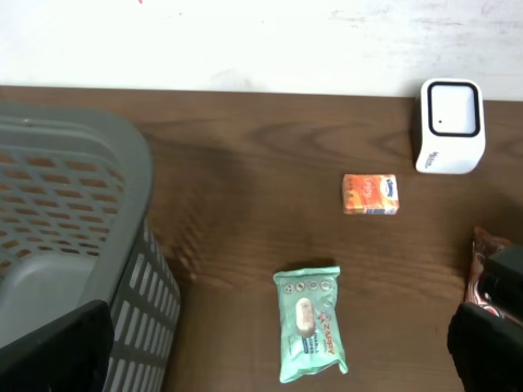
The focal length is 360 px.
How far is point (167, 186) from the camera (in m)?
0.546
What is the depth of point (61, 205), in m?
0.345
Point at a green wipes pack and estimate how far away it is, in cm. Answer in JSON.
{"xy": [308, 288], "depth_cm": 42.9}
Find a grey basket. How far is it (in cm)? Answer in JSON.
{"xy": [41, 244], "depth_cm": 44.5}
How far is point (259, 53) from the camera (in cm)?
57.0
